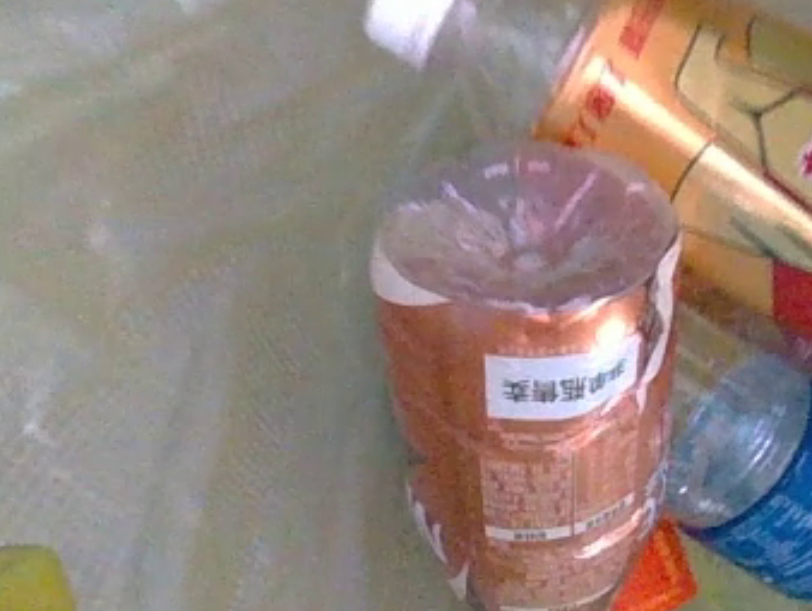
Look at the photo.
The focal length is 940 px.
If the blue-labelled bottle at (x=803, y=496) and the brown-labelled bottle at (x=527, y=451) were lined up directly in front of the lens without changing how far each is from it, which would stay fully visible, the brown-labelled bottle at (x=527, y=451) or the blue-labelled bottle at (x=803, y=496)?
the brown-labelled bottle

Suppose the blue-labelled bottle at (x=803, y=496) leans over sideways onto the brown-labelled bottle at (x=527, y=451). Which side of the blue-labelled bottle at (x=803, y=496) should be propped, left or right, camera's view?
left

Should the operator aim the camera further left or right to push the blue-labelled bottle at (x=803, y=496) out of the frame sooner?
left

Assuming the blue-labelled bottle at (x=803, y=496) and the brown-labelled bottle at (x=527, y=451) were identical in real size, which would cover more pixels, the brown-labelled bottle at (x=527, y=451) or the blue-labelled bottle at (x=803, y=496)?
the brown-labelled bottle

